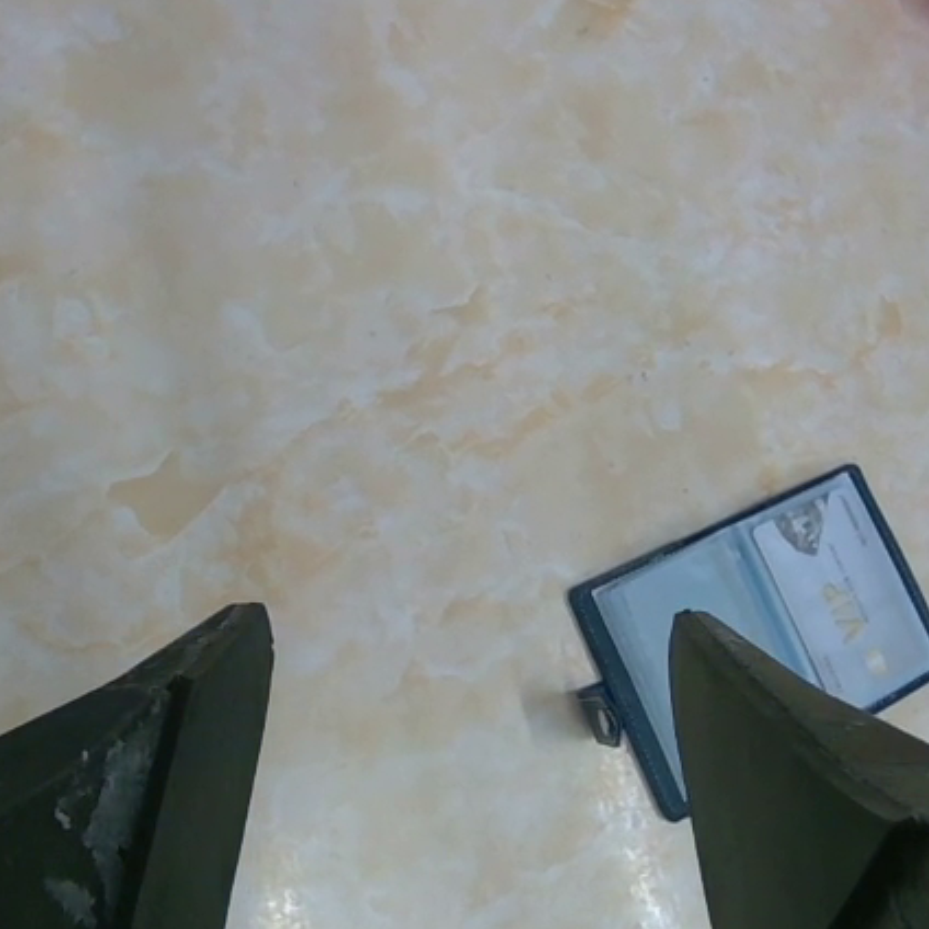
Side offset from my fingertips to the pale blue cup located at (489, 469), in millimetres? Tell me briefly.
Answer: I don't see any pale blue cup in this image.
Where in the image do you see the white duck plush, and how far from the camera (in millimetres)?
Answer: I can't see the white duck plush here.
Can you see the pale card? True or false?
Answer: True.
